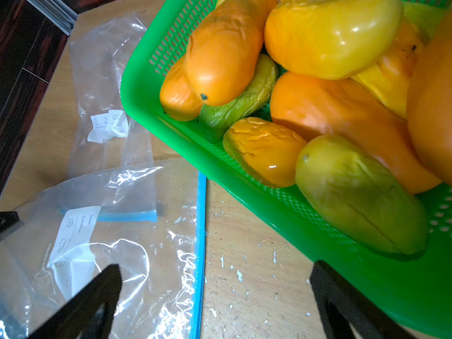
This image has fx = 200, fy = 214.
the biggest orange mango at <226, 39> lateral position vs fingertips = 1.2 centimeters to the right
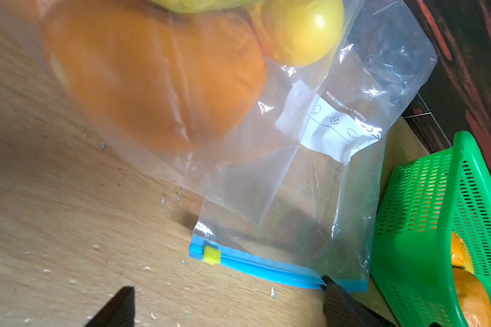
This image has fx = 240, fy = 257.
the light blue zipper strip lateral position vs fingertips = 5.4 centimeters to the right
